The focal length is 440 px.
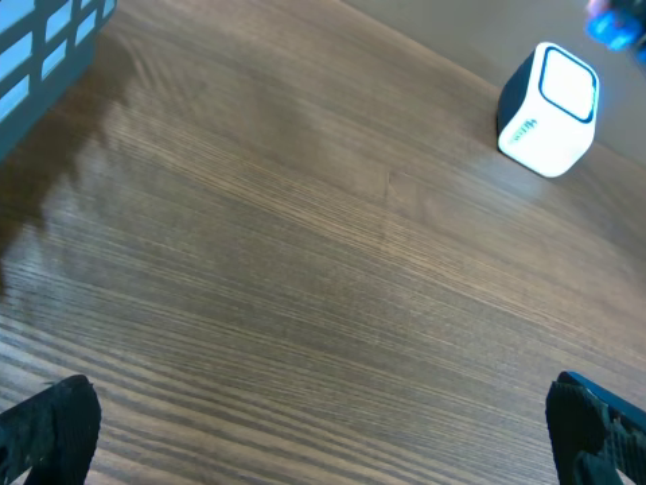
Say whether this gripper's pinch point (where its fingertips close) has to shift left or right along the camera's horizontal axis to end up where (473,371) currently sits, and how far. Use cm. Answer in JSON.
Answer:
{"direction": "right", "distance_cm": 9.8}

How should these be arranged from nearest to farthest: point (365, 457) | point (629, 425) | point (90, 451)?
point (629, 425) → point (90, 451) → point (365, 457)

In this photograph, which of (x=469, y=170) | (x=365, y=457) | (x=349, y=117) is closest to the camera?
(x=365, y=457)

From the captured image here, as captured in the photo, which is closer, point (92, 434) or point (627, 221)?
point (92, 434)

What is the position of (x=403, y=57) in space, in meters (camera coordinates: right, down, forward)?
(0.094, -0.218, 0.513)

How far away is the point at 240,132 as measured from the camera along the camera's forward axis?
0.322 metres

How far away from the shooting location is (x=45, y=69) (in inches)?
8.30

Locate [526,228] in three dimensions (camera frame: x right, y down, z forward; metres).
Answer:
(0.192, -0.013, 0.409)

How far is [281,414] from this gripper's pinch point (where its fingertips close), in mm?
133

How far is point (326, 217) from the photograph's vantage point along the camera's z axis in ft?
1.010

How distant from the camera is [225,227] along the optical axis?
0.879ft

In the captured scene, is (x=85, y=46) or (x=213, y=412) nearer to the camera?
(x=213, y=412)

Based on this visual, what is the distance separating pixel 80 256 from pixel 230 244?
8.0 cm

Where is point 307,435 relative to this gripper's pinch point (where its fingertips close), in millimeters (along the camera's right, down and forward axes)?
(-7, 62, 120)

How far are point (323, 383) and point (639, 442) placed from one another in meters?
0.180

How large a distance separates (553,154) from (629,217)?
0.150m

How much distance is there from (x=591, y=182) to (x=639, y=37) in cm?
23.0

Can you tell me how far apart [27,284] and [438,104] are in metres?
0.421

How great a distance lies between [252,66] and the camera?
14.87 inches

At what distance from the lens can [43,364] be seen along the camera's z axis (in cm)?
18.7

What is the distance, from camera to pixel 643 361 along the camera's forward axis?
1.199 feet

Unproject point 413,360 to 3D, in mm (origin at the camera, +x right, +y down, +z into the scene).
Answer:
(56, 72, 268)

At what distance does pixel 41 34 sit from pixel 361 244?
0.211 metres

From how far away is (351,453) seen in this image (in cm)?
22.0

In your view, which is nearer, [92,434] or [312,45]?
[92,434]

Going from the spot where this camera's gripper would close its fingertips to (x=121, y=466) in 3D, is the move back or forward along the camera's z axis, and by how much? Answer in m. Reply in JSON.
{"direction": "forward", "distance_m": 0.082}

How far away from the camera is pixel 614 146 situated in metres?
0.633
